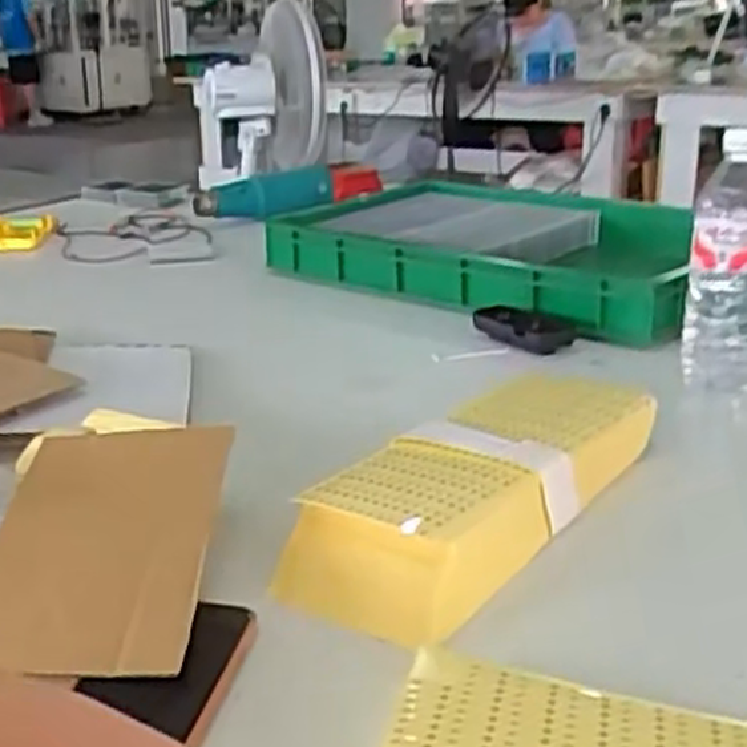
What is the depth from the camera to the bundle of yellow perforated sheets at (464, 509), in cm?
75.3
